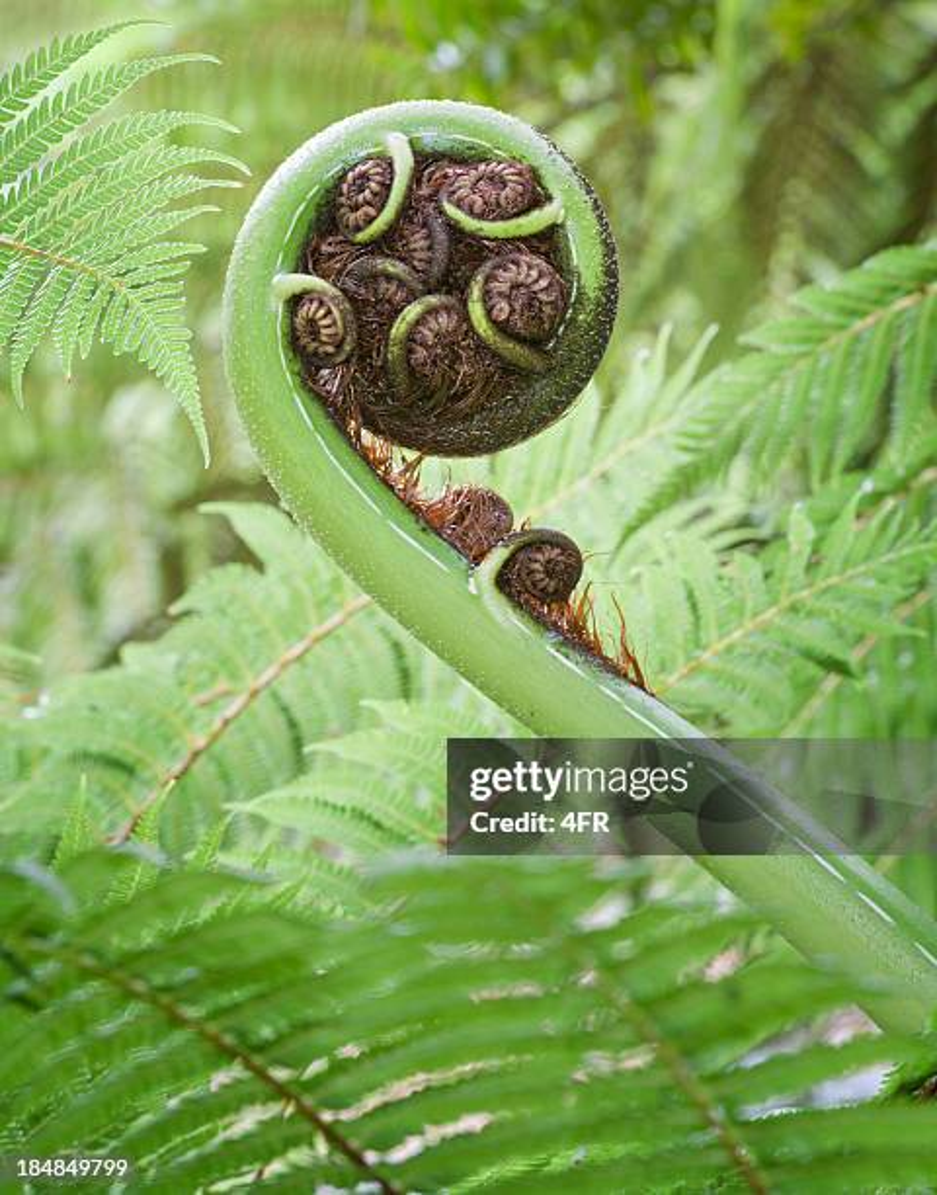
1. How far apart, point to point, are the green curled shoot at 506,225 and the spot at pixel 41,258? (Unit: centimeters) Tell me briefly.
It's about 11.6 centimetres.
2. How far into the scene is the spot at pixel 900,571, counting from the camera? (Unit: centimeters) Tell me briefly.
Looks like 67.5 centimetres.
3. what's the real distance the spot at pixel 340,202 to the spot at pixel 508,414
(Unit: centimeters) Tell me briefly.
~5.7 centimetres
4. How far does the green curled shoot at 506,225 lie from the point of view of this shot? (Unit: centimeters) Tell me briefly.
About 47.5 centimetres.
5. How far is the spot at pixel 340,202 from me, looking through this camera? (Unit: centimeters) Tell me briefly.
Roughly 47.3 centimetres.
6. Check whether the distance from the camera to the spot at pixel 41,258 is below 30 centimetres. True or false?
false
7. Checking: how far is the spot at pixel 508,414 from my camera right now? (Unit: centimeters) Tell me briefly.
Approximately 48.9 centimetres.
